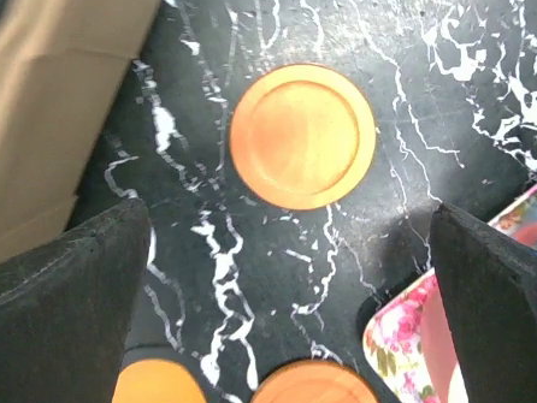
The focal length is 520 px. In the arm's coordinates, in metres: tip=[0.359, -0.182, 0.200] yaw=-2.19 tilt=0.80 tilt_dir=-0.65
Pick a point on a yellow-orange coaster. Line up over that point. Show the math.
Yellow-orange coaster: at (304, 125)
Going straight down, the gripper lands at: (284, 153)
Gap right in the image ~ 0.011 m
Gap up in the image ~ 0.017 m
Image right, in the arm's axes = (cos(yaw), sin(yaw)) = (cos(-2.19), sin(-2.19)) = (-0.580, -0.814)
Image up, in the arm's axes = (-sin(yaw), cos(yaw)) = (0.814, -0.580)
Move = gap right * image right + gap up * image up = 0.011 * (-0.580, -0.814) + 0.017 * (0.814, -0.580) = (0.007, -0.019) m
New position = tip + move = (0.359, -0.182) + (0.007, -0.019) = (0.366, -0.201) m
Distance to move = sqrt(0.007**2 + (-0.019)**2) = 0.02025 m
Lined up already (within 0.02 m)? 0.02025 >= 0.02, so no
